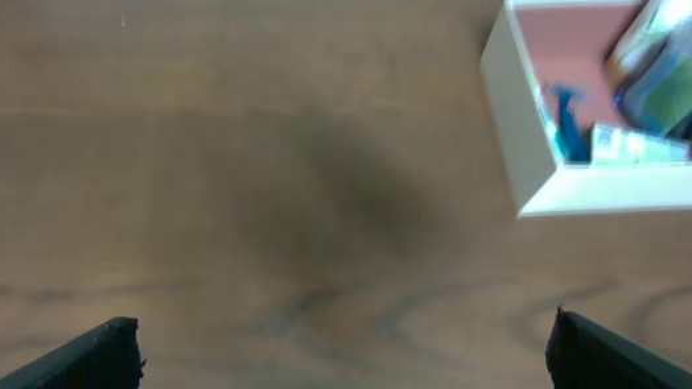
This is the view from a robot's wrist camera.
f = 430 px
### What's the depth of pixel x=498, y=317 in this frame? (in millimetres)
about 365 mm

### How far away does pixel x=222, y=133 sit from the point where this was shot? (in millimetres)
about 449 mm

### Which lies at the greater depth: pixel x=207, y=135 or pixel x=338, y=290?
pixel x=207, y=135

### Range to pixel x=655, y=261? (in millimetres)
about 383 mm

